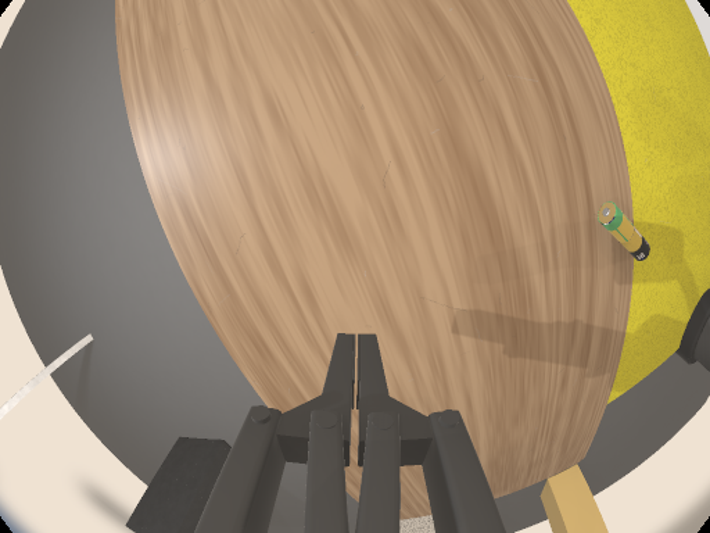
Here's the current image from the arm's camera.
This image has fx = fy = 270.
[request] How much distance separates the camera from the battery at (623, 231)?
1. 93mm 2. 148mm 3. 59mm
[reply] 1
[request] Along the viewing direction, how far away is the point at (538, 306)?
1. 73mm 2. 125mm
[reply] 2
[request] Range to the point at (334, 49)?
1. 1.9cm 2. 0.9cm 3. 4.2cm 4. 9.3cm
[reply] 4
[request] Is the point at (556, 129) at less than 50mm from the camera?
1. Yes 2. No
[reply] 2
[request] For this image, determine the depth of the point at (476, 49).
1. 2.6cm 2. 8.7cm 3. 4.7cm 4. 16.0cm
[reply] 2
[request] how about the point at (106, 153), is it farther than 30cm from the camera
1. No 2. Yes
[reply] 2
